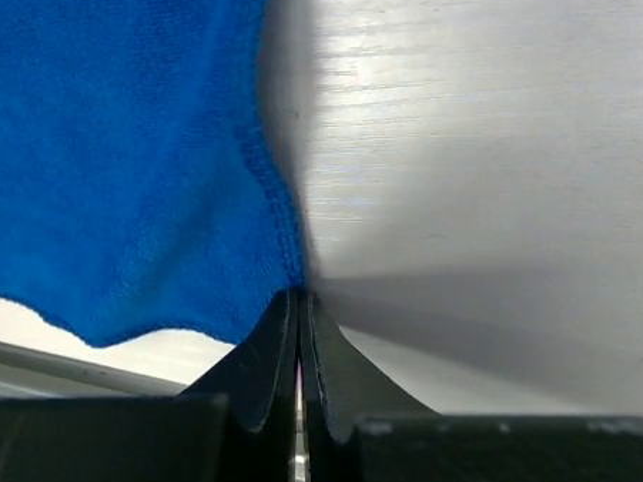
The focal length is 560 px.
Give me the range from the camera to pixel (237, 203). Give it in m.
~0.139 m
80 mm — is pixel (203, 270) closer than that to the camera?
no
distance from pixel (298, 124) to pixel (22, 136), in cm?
~9.2 cm
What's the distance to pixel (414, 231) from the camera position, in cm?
~12.6 cm
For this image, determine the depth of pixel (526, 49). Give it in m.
~0.097 m
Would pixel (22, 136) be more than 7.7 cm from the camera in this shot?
yes
